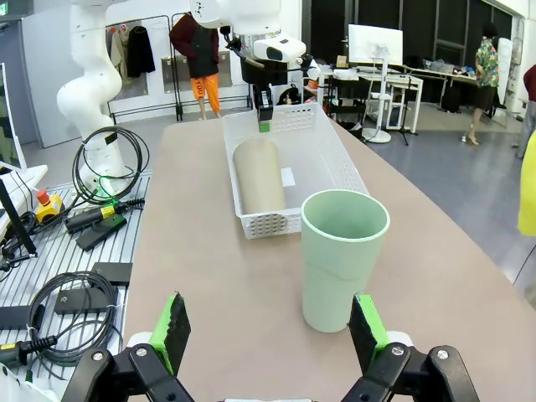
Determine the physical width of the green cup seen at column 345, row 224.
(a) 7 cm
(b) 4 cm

(a) 7 cm

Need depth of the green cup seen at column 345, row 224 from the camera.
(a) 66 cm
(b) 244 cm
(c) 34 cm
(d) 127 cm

(c) 34 cm

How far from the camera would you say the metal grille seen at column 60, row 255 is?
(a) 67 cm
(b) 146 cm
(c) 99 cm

(a) 67 cm

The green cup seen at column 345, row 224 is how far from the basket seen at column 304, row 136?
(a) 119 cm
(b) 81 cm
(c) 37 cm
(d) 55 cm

(c) 37 cm

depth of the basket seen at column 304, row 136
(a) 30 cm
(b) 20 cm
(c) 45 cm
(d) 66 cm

(d) 66 cm

